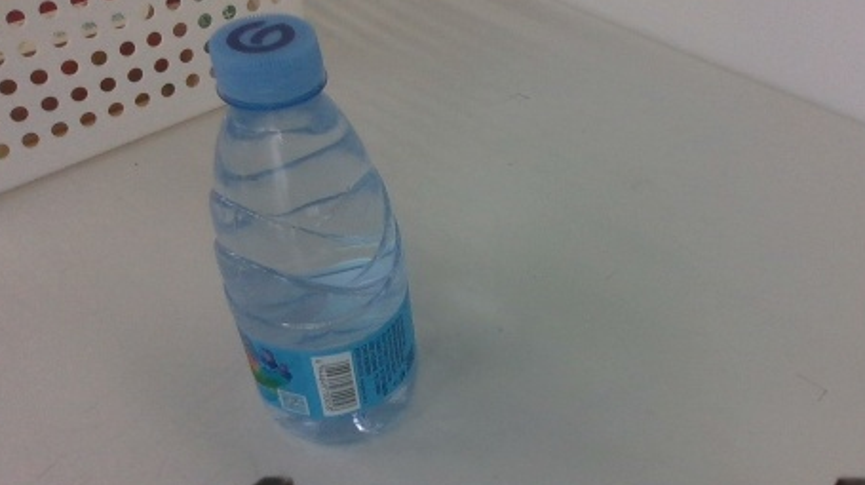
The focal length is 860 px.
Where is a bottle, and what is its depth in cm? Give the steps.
Location: (314, 250)
Endpoints: (216, 247), (392, 207)
Size in the image = sqrt((392 - 216)^2 + (247 - 207)^2) = 180 px
Physical size ≈ 6.0 cm
Depth = focal length * physical size / size in the image = 860 * 6.0 / 180 = 28.7 cm
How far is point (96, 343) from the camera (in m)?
0.391
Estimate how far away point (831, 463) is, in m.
0.351
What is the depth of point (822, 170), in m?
0.508
